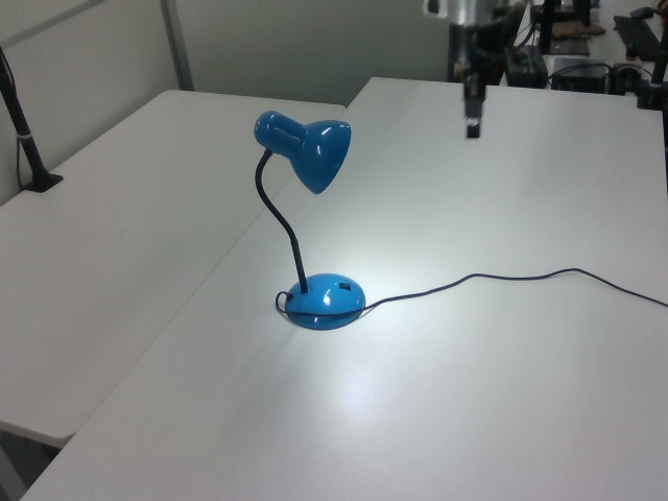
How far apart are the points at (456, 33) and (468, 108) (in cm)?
10.7
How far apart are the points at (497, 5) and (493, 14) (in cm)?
1.2
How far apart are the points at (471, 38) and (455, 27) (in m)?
0.04
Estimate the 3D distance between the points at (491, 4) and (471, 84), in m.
0.11
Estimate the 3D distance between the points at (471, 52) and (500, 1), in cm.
7.7
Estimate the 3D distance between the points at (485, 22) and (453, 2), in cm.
5.4
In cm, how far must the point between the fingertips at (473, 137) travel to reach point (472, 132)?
1.8
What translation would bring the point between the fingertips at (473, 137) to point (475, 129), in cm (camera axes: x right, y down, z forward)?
-0.2, -0.8, -2.2
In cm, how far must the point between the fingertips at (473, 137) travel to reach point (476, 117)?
4.3
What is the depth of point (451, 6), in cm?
90.3
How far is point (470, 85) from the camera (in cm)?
94.0
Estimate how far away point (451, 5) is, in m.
0.90
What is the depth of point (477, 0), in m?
0.87
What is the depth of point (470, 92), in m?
0.93
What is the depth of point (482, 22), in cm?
88.7
